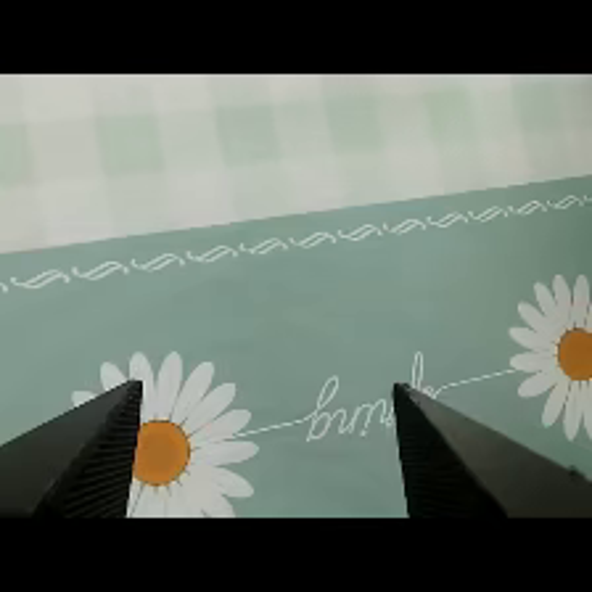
Depth reading at the spot at pixel (220, 96)? I need it in meters. Just the number.
0.420
The spot at pixel (262, 387) — depth? I need it in meters. Just the number.
0.401
the depth at the spot at pixel (80, 355)? I need it in meters. Just the number.
0.372
